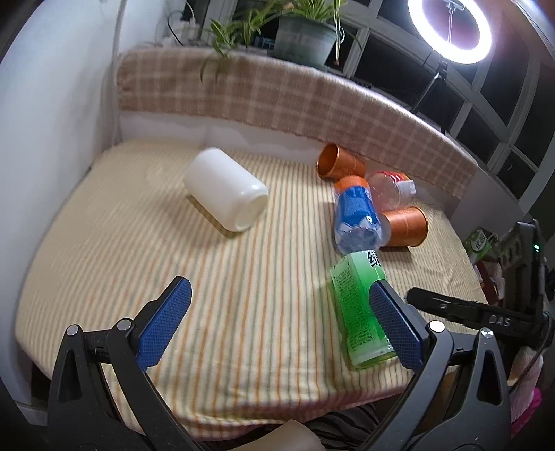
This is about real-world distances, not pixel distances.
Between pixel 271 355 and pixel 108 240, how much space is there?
22.7 cm

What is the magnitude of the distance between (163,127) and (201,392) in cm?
45.1

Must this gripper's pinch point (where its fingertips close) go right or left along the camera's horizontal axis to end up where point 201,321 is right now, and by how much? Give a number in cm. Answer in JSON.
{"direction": "left", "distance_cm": 7.3}

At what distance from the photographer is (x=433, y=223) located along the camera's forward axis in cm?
41.8

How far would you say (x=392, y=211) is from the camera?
313 mm

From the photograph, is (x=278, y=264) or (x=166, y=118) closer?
(x=278, y=264)

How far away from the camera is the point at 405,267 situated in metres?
0.30

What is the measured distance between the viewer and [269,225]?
0.29 m

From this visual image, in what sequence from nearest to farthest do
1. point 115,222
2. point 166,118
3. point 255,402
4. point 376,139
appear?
point 255,402, point 115,222, point 166,118, point 376,139

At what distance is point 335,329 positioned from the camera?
0.676 ft

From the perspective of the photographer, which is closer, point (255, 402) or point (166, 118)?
point (255, 402)

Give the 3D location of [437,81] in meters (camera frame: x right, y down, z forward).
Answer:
(0.406, -0.355, 0.341)

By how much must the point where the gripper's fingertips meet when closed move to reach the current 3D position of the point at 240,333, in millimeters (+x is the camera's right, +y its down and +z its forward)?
(-36, 73, 50)

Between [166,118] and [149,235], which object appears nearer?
[149,235]

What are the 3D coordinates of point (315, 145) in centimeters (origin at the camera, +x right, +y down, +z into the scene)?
(7.6, -15.1, 41.2)

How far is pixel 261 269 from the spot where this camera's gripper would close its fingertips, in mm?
113

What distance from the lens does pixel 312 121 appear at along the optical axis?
14.75 inches

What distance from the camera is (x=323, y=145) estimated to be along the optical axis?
0.41 m

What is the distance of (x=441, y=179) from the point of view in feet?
1.47

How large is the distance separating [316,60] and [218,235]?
420mm

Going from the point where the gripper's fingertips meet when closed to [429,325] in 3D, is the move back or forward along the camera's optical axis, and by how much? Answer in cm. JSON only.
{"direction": "back", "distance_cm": 6.9}

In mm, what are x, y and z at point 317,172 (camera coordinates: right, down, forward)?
(81, -97, 431)

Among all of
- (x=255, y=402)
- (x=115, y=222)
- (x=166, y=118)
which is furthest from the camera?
(x=166, y=118)

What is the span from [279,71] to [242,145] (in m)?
0.17

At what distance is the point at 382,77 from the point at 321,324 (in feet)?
4.13

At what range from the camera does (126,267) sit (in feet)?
0.61

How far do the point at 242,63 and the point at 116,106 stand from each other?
28.6 cm
